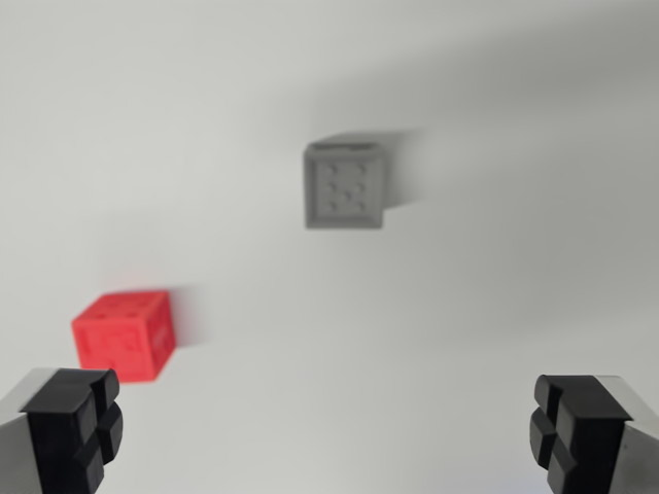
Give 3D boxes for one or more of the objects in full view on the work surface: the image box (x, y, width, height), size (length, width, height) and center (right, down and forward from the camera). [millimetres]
- gray cube: [304, 142, 82, 86], [56, 55, 53], [11, -47, 379] mm
- red cube: [72, 291, 104, 92], [59, 55, 52], [-158, 69, 417] mm

